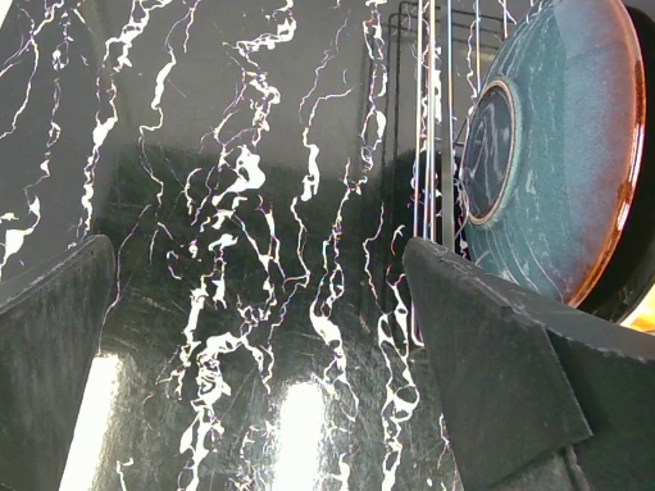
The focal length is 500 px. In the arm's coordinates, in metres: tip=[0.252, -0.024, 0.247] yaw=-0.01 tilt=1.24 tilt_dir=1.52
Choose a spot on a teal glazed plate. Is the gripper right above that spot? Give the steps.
Teal glazed plate: at (551, 158)
Going straight down, the gripper lands at: (221, 330)
Offset right in the picture ≈ 0.152 m
Offset up in the picture ≈ 0.070 m
Picture right, in the arm's axes = (cos(yaw), sin(yaw)) = (cos(-0.01), sin(-0.01)) = (1.000, -0.010)
Picture up, in the arm's axes = (-sin(yaw), cos(yaw)) = (0.010, 1.000)
Move = offset right · picture right + offset up · picture up = 0.152 · (1.000, -0.010) + 0.070 · (0.010, 1.000) = (0.153, 0.068) m
Goal = tip + move = (0.252, -0.024) + (0.153, 0.068) = (0.405, 0.044) m
Length of the move = √(0.153² + 0.068²) = 0.167 m
Lined up (within 0.02 m)? 0.167 ≥ 0.02, so no
